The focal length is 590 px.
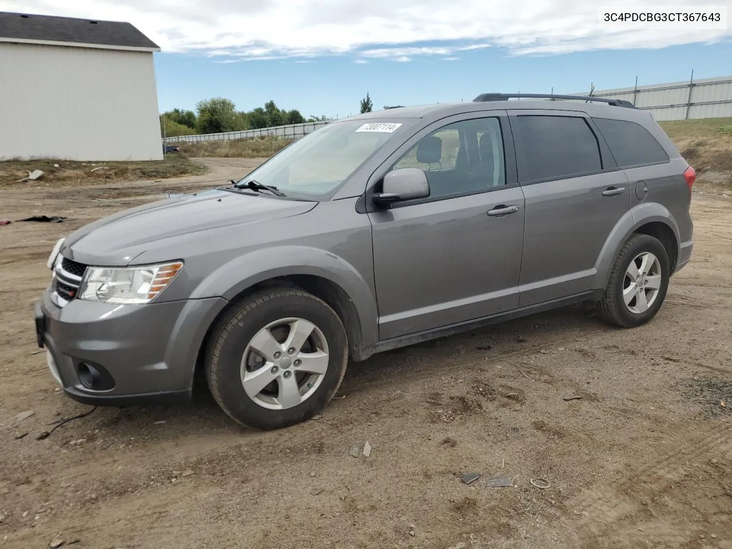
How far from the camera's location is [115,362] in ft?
9.52

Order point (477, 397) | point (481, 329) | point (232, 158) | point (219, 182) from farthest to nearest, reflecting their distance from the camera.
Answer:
point (232, 158)
point (219, 182)
point (481, 329)
point (477, 397)

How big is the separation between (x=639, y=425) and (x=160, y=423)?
2777 mm

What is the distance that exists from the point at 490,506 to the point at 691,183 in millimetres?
3808

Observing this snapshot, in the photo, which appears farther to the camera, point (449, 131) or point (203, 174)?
point (203, 174)

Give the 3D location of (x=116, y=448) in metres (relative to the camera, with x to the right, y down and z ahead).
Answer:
(-1.35, 0.94, 3.19)

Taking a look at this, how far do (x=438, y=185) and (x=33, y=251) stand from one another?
21.4ft

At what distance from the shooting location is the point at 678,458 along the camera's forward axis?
3.01 meters

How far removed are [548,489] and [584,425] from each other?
0.74m

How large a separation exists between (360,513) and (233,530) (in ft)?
1.83

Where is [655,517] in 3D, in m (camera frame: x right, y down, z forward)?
(1.27, 1.06, 2.57)

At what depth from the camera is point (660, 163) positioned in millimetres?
4953

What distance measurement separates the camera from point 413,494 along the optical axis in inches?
108

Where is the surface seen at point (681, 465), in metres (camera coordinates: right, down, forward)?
(1.58, 0.96, 2.95)

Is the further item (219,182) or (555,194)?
(219,182)

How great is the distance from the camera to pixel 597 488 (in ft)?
9.10

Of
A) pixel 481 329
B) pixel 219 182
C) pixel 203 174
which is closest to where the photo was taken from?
pixel 481 329

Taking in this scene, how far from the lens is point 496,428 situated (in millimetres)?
3334

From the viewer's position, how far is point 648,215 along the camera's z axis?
15.6 ft

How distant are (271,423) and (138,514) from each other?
0.84 meters

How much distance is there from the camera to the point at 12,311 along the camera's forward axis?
5414 mm

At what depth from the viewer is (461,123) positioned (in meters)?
4.03

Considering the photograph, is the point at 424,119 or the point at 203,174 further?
the point at 203,174
